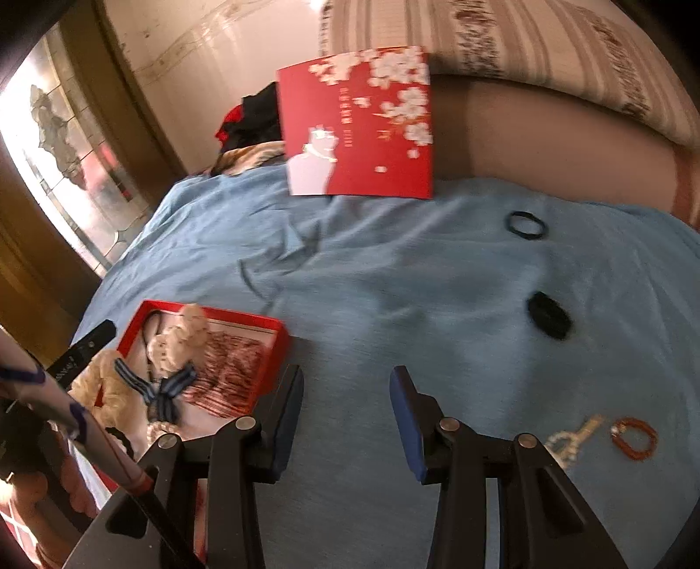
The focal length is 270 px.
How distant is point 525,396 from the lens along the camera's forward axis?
17.2cm

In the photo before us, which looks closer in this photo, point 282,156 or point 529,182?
point 529,182

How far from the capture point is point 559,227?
0.867 feet

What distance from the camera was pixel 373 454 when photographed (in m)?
0.185

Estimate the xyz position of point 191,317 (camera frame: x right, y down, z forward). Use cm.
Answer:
(-15.7, 1.6, 24.2)

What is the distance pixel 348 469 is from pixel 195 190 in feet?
2.127

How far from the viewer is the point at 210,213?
19.12 inches

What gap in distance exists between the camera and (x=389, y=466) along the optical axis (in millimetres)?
176

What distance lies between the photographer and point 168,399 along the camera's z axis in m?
0.221

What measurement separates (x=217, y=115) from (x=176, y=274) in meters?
0.760

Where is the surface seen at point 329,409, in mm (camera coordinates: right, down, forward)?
(-14, 91, 215)

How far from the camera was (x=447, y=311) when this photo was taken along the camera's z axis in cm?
24.1

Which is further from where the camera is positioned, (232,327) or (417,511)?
(232,327)

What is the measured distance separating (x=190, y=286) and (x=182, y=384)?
7.14 inches

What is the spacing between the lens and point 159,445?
0.056 m

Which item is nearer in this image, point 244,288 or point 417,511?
point 417,511

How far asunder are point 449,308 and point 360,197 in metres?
0.231
